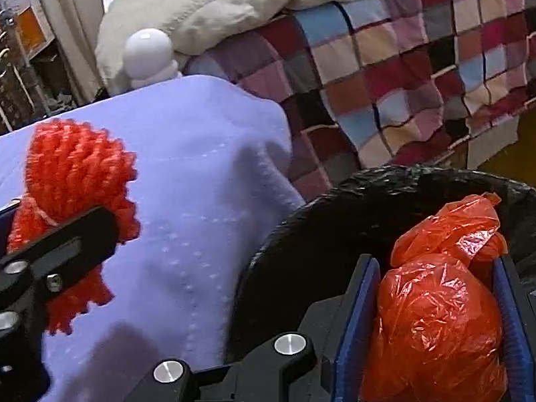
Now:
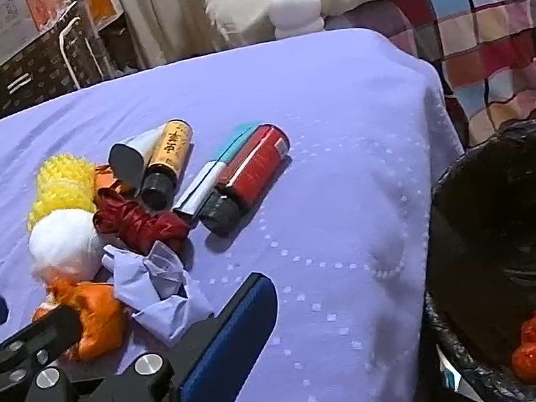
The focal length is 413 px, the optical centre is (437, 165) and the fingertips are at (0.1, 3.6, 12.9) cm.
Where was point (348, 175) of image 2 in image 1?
[125, 269]
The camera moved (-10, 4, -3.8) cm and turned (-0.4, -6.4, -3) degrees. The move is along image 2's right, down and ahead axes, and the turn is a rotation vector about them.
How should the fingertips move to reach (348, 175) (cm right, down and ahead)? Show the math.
Match in image 1: (125, 269)
Lens distortion: too large to triangulate
Depth by eye ≈ 22.8 cm
Right of the camera = (x − centre x) × depth / focal length = (348 − 437) × 22.8 / 413 = -4.9 cm
Down from the camera = (y − centre y) × depth / focal length = (175 − 165) × 22.8 / 413 = 0.6 cm
From the fingertips = (right, down, depth) − fingertips = (-4.9, 0.6, 22.8) − (0.1, 3.6, 12.9) = (-5.0, -3.0, 9.9) cm
Would the fingertips close on that exact spot? no
